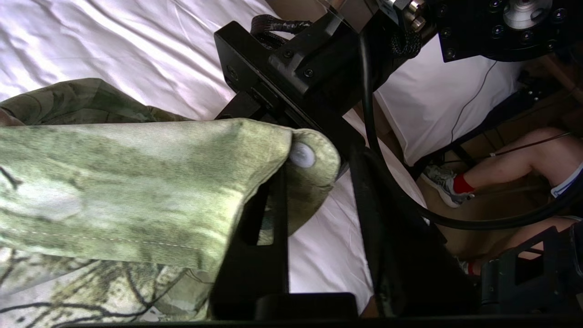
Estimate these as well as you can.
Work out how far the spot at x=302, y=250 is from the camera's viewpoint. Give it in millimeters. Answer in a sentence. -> The spot at x=302, y=250 has a depth from the camera of 430 millimeters.
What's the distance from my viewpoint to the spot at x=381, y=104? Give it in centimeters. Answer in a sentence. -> The distance from the camera to the spot at x=381, y=104 is 111.5 centimeters.
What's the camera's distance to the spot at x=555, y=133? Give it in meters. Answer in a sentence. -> In camera coordinates, the spot at x=555, y=133 has a depth of 1.009 meters.
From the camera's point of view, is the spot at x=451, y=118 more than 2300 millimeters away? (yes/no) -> No
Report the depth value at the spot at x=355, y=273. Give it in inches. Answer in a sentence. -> The estimated depth of the spot at x=355, y=273 from the camera is 17.9 inches.
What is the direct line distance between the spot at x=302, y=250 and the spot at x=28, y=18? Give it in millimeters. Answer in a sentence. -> The estimated distance from the spot at x=28, y=18 to the spot at x=302, y=250 is 510 millimeters.
